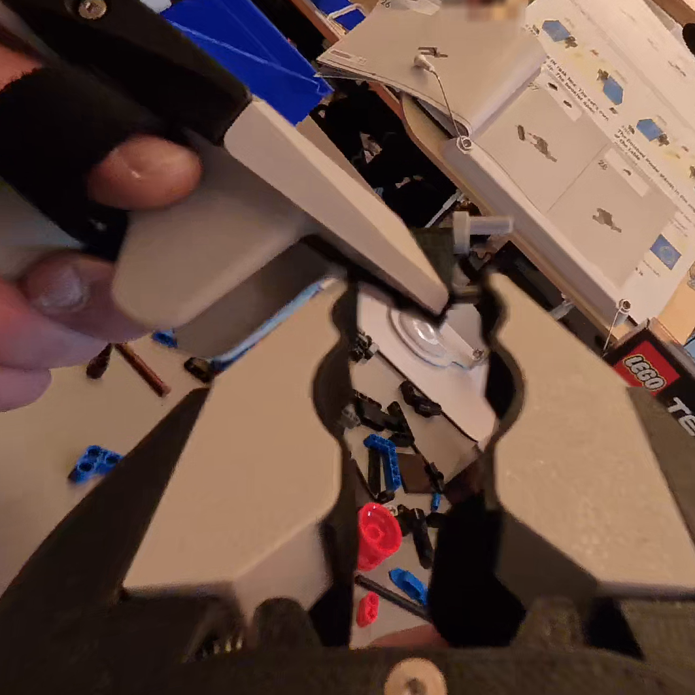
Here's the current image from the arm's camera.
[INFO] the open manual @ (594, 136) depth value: 45.3 centimeters
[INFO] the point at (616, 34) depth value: 50.1 centimeters
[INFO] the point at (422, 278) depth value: 12.7 centimeters
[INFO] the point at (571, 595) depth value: 6.3 centimeters
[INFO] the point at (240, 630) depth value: 6.9 centimeters
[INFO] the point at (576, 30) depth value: 47.9 centimeters
